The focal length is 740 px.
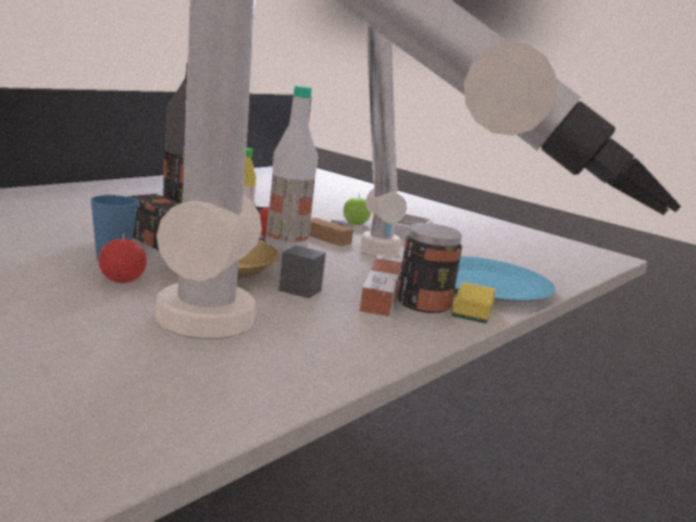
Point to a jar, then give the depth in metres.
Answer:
(430, 268), 1.119 metres

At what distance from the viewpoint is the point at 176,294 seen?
0.997 meters

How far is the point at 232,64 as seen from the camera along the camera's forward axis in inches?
34.72

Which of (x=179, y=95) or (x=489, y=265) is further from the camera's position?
(x=489, y=265)

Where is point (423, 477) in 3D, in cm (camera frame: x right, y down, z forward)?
(20.4, 58.5, 199.5)

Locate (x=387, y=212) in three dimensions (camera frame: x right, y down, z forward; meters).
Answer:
(0.074, -0.090, 1.372)

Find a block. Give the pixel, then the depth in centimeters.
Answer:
[331,232], 144.7 centimeters

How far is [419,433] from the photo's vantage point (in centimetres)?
221.8

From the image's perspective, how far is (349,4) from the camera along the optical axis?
84.5 cm

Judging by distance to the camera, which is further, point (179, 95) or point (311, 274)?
point (179, 95)

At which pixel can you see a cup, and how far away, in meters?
(112, 219), 1.153 meters

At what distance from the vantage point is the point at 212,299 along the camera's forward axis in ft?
3.166

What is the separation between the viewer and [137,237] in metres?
1.314

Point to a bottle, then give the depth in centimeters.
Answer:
(293, 179), 125.2 centimeters

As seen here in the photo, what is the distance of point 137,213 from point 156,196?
0.055 meters

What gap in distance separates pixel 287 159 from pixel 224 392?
52.5 cm

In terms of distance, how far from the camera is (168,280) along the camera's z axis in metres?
1.145

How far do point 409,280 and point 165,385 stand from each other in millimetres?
447

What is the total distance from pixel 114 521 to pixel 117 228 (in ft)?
2.079

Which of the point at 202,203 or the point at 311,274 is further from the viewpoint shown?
the point at 311,274

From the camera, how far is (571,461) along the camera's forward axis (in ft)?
7.121
